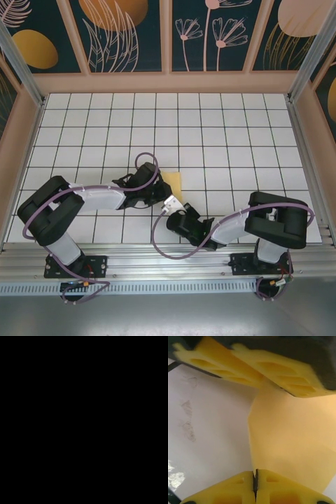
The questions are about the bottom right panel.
camera to the point at (239, 361) distance pls
In mm, please. 72
camera to the paper at (305, 424) distance pls
In mm, please. 123
camera to the point at (245, 352) distance pls
In mm, please. 45
camera to the point at (203, 361) distance pls
In mm, please. 74
camera to the point at (184, 473) distance pls
In mm, please. 93
